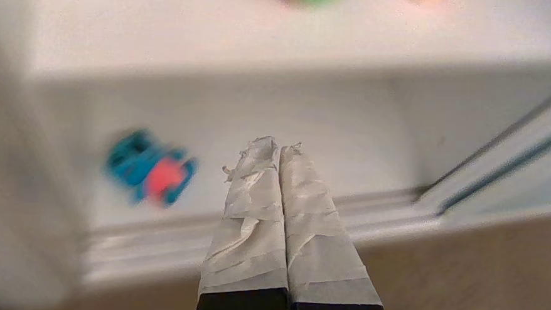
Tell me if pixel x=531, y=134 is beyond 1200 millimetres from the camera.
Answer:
no
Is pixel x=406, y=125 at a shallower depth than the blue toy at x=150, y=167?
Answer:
no
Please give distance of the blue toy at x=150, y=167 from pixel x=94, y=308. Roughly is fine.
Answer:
approx. 288 millimetres
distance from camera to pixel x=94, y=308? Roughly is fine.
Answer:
approx. 727 millimetres
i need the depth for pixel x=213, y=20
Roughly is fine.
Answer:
approx. 447 millimetres
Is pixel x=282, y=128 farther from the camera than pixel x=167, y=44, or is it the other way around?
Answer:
pixel x=282, y=128
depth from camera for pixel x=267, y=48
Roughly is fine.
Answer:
approx. 446 millimetres
